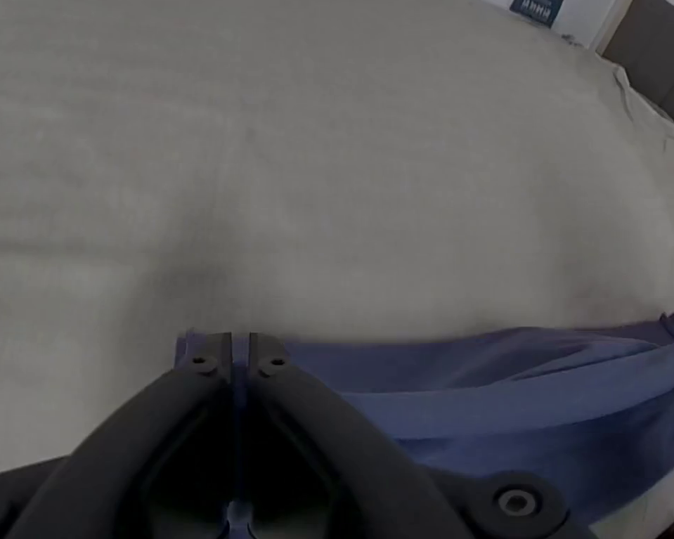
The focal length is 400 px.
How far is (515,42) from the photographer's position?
2.449 ft

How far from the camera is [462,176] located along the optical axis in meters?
0.399

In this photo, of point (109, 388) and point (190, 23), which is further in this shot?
point (190, 23)

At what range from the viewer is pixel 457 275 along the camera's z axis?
1.092ft

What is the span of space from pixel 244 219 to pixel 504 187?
0.290 m

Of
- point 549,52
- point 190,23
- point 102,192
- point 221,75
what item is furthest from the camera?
point 549,52

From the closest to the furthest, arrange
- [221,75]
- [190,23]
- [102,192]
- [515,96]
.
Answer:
[102,192]
[221,75]
[190,23]
[515,96]

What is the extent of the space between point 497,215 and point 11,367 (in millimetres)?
423

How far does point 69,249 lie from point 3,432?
0.128m

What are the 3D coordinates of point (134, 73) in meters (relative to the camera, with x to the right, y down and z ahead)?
(-0.193, -0.186, 0.315)

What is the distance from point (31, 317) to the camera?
19.4 cm

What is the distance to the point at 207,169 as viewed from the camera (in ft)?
0.966

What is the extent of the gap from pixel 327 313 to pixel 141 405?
0.202 m

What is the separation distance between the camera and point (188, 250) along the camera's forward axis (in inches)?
10.15

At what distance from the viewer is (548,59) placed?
76.0 cm

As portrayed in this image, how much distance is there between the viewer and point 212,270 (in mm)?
257

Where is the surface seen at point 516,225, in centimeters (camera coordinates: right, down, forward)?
(18.6, -3.5, 39.3)

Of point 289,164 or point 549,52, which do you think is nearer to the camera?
point 289,164

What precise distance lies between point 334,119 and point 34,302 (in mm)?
310

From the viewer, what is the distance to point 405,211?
1.137 feet

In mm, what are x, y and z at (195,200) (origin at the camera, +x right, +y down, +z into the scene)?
(-104, -49, 277)

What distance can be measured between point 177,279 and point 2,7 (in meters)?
0.450

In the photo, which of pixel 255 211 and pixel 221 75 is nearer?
pixel 255 211
